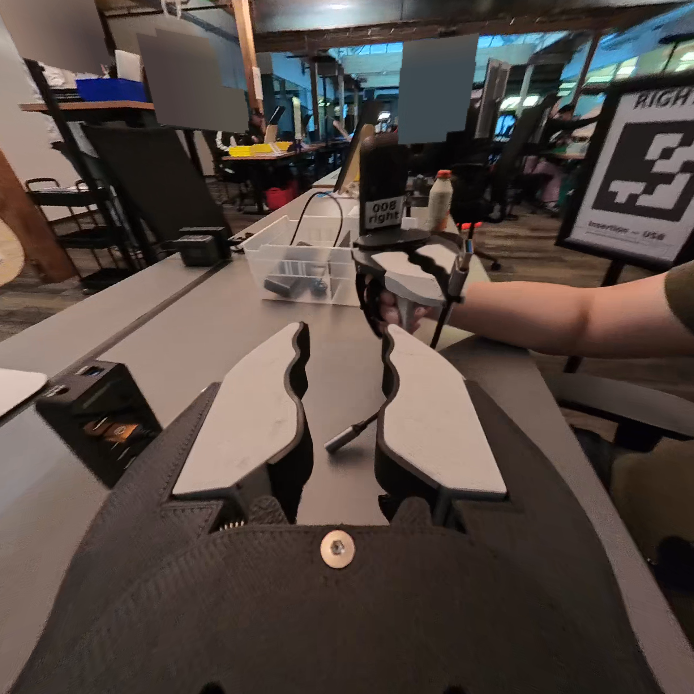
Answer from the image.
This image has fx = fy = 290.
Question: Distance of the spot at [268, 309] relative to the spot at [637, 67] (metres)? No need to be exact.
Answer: 7.5 m

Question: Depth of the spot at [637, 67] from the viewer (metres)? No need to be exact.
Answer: 4.5 m

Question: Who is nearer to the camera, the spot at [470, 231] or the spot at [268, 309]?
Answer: the spot at [268, 309]

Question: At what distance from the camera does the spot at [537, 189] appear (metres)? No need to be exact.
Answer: 4.1 m

